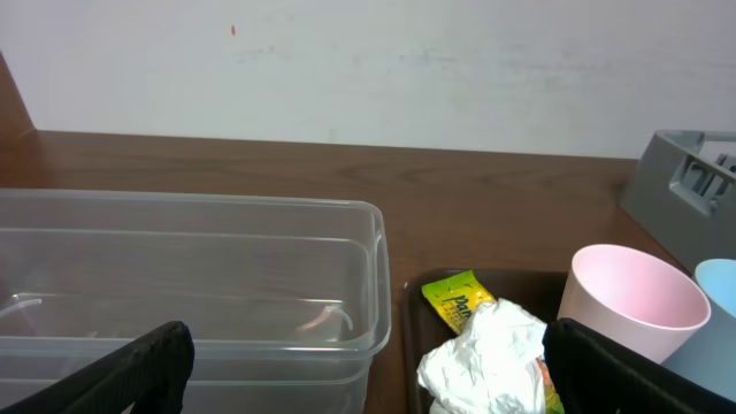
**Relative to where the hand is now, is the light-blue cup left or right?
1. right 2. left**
1.

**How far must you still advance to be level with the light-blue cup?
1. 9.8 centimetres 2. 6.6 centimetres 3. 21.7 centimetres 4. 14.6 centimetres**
1.

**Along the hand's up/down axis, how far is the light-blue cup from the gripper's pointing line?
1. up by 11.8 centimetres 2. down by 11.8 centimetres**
2.

